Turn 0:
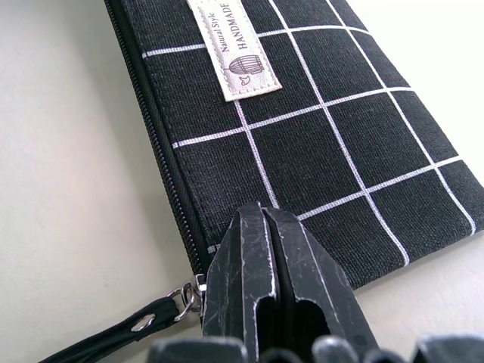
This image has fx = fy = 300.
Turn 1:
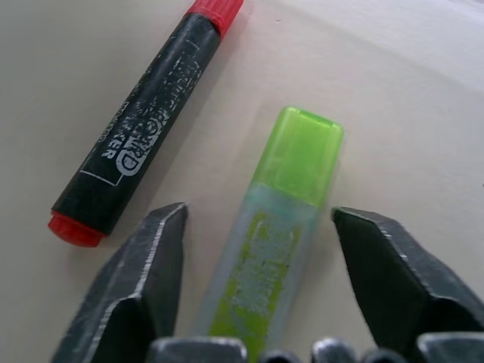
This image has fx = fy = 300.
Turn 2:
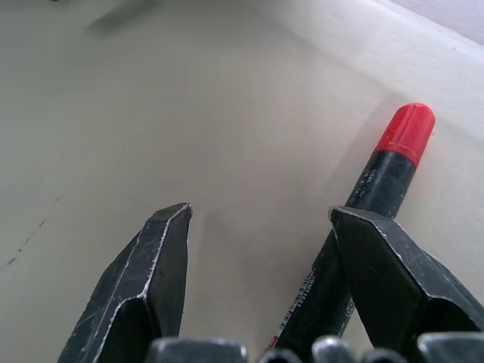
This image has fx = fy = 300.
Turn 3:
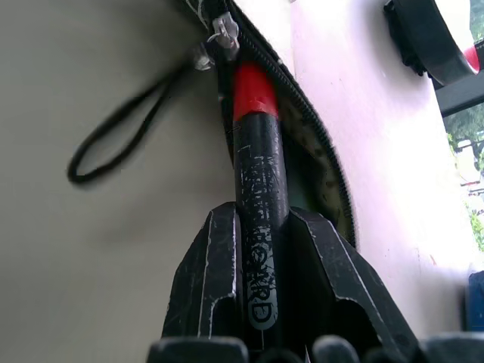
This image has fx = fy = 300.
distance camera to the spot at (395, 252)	12 inches
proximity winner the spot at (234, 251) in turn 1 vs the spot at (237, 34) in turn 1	the spot at (234, 251) in turn 1
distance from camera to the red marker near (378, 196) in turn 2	4 inches
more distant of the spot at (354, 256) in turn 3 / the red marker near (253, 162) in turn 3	the red marker near (253, 162) in turn 3
